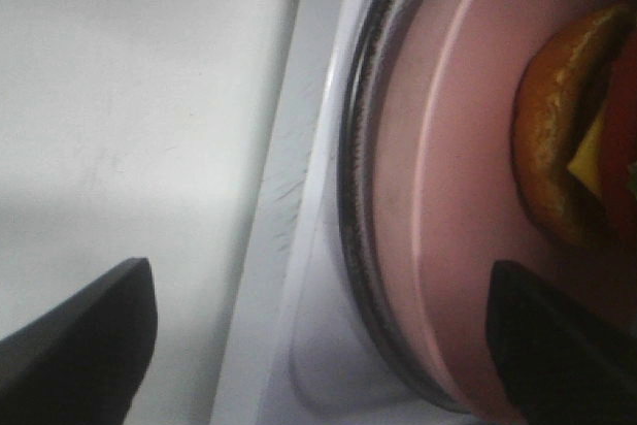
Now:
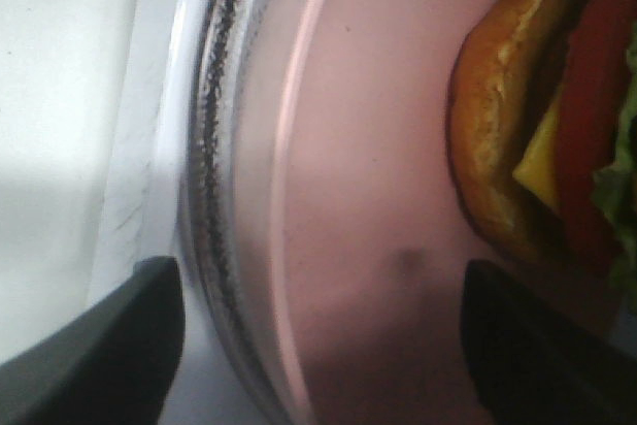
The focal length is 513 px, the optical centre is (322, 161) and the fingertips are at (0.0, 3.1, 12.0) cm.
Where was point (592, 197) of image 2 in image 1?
[627, 185]
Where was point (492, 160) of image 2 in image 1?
[549, 159]
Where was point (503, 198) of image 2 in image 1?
[556, 189]
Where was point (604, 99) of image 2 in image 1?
out of view
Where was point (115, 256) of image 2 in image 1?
[277, 218]
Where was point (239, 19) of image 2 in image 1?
[375, 55]
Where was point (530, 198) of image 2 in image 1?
[578, 188]
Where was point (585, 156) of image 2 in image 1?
[623, 153]
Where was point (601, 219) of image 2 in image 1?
[634, 201]
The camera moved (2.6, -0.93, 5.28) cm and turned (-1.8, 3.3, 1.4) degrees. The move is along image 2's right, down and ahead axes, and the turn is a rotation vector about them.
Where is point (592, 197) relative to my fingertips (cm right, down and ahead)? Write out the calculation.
Same point in image 1: (627, 185)
Lens distortion: small
Corrected for the turn = (627, 185) rotated by (1.8, -3.3, -1.4) degrees = (588, 161)
Disparity in y = 161 - 197 = -36 px
Pixels from centre = 161 - 161 = 0 px
Depth = (focal length × move down - pixels from centre × move ahead) / disparity = (513 × (-0.93) - 0 × 5.28) / (-36) = (-477.09 - 0) / (-36) = -477.09 / (-36) = 13.3 cm
Right of the camera = (x - centre x) × depth / focal length = (592 - 322) × 13.3 / 513 = 7.0 cm
Down from the camera = (y - centre y) × depth / focal length = (197 - 161) × 13.3 / 513 = 0.9 cm
From the fingertips = (right, down, depth) - fingertips = (7.0, 0.9, 13.3) - (0.0, 3.1, 12.0) = (7.0, -2.2, 1.3) cm
Between the fingers? no
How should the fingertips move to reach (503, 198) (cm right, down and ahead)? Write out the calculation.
Same point in image 1: (556, 189)
Lens distortion: small
Corrected for the turn = (556, 189) rotated by (1.8, -3.3, -1.4) degrees = (521, 167)
Disparity in y = 167 - 198 = -31 px
Pixels from centre = 167 - 161 = 6 px
Depth = (focal length × move down - pixels from centre × move ahead) / disparity = (513 × (-0.93) - 6 × 5.28) / (-31) = (-477.09 - 31.68) / (-31) = -508.77 / (-31) = 16.4 cm
Right of the camera = (x - centre x) × depth / focal length = (503 - 322) × 16.4 / 513 = 5.8 cm
Down from the camera = (y - centre y) × depth / focal length = (198 - 161) × 16.4 / 513 = 1.2 cm
From the fingertips = (right, down, depth) - fingertips = (5.8, 1.2, 16.4) - (0.0, 3.1, 12.0) = (5.8, -1.9, 4.4) cm
Between the fingers? no
